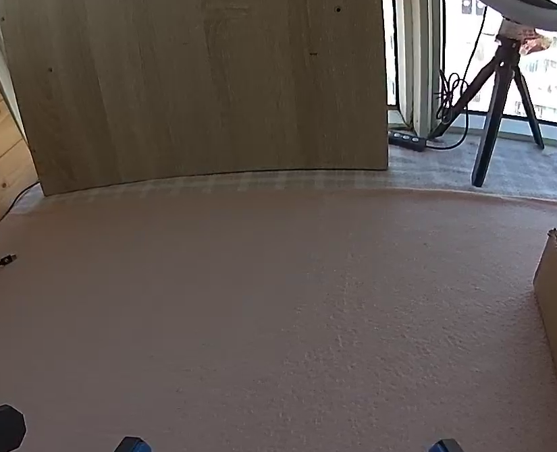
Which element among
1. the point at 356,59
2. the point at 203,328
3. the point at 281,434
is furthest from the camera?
the point at 356,59

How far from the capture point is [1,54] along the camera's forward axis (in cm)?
59.8

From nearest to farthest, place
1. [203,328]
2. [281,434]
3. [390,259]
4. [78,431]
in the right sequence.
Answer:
[281,434] < [78,431] < [203,328] < [390,259]

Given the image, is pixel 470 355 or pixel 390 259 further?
pixel 390 259

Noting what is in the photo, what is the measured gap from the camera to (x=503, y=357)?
0.911 feet

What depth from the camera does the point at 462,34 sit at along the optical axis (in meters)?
0.519

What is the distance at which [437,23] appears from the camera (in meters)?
0.490

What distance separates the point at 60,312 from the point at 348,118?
0.398 metres

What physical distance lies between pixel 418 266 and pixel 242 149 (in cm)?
28.5

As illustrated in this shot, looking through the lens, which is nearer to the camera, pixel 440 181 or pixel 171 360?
pixel 171 360

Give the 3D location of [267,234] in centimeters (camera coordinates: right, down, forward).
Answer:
(-1.1, 0.9, 44.0)

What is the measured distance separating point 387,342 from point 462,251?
135 mm

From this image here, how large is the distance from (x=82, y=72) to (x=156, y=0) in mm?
154

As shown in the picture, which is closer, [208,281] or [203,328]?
[203,328]

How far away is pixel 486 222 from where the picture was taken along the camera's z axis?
411 mm

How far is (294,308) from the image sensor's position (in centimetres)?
35.0

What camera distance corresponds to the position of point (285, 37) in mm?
468

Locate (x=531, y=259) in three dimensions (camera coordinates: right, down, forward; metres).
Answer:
(0.249, 0.020, 0.358)

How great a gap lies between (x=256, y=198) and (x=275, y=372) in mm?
249

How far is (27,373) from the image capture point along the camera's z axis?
337 millimetres

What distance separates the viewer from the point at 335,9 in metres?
0.441

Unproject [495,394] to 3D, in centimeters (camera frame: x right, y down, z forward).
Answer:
(15.9, 11.4, 25.4)

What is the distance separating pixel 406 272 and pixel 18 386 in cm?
38.6
